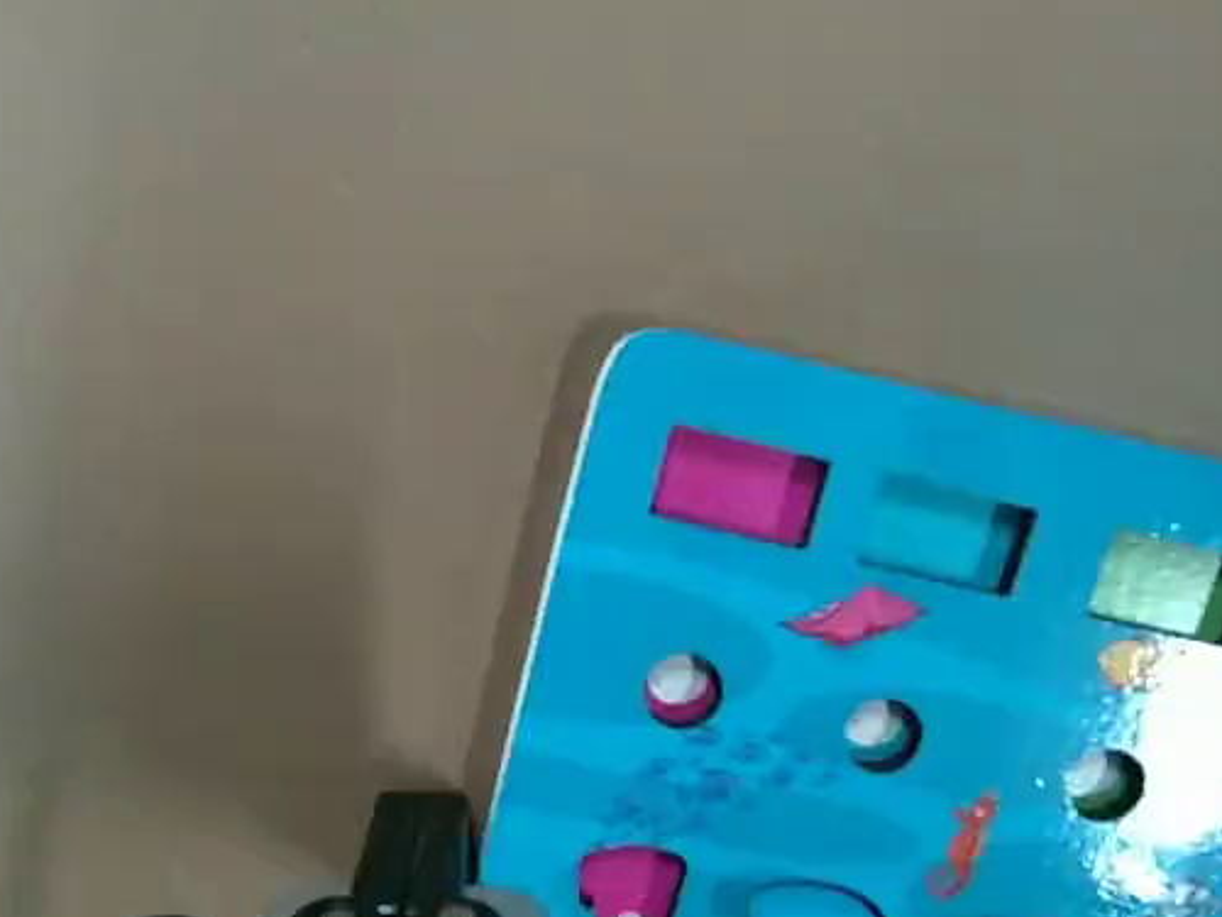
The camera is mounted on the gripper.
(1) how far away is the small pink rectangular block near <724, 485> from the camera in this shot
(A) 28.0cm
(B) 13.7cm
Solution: B
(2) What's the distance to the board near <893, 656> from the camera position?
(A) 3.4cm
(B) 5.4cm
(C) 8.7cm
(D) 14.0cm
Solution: D
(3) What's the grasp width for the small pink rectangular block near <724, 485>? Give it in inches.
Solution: 0.5in
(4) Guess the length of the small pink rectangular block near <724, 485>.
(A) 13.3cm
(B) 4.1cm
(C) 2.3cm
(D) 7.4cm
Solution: C
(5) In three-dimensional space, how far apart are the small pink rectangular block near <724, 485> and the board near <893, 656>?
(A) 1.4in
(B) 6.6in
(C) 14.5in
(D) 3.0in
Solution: A
